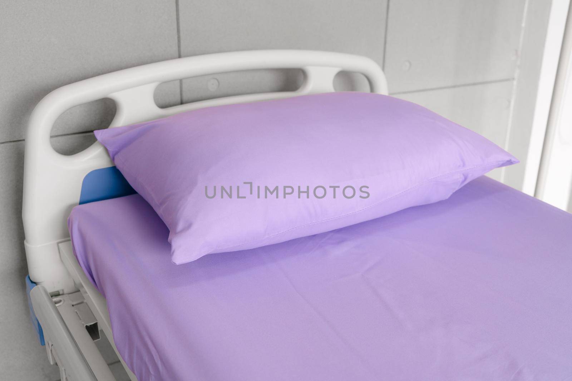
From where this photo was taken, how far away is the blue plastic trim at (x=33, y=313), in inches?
around 64.8 inches
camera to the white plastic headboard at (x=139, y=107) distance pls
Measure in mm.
around 1647 millimeters
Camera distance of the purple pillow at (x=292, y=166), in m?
around 1.424 meters
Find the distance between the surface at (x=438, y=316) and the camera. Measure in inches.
around 51.1 inches
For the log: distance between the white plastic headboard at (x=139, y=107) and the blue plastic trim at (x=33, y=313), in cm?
around 46.5 centimeters
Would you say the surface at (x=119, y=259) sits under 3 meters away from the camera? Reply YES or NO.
YES
